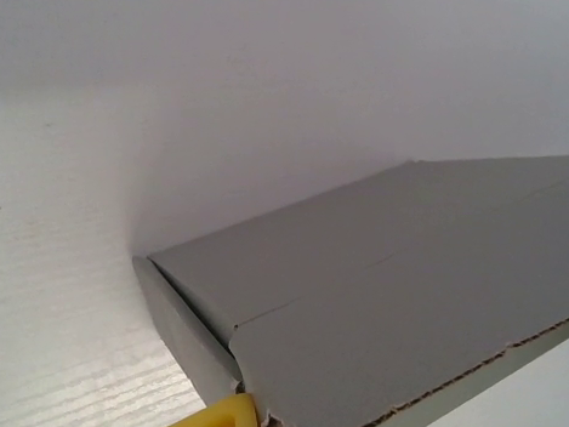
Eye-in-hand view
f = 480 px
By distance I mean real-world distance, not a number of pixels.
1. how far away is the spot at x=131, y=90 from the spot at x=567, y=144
Approximately 26.3 cm.
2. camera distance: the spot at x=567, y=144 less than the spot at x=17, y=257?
No.
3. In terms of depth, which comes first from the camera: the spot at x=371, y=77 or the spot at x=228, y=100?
The spot at x=228, y=100.
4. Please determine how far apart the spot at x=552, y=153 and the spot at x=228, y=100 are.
Approximately 21.2 cm.
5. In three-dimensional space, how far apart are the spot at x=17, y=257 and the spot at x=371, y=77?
Approximately 17.2 cm.
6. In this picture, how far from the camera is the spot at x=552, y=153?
Approximately 30.0 cm.
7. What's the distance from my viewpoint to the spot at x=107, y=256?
Approximately 18.4 cm.
